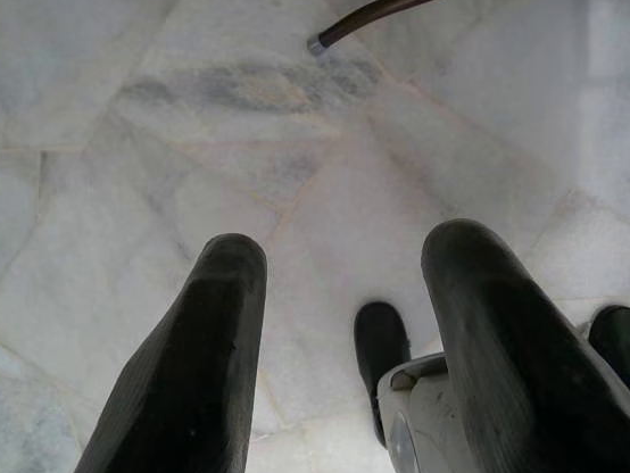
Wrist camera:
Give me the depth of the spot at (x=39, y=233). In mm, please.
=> 682
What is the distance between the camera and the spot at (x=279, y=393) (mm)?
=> 641
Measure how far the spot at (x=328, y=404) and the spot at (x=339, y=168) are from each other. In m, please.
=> 0.327
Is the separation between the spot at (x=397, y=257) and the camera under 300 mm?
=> No
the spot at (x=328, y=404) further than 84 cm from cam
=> No
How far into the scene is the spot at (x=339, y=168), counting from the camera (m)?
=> 0.651
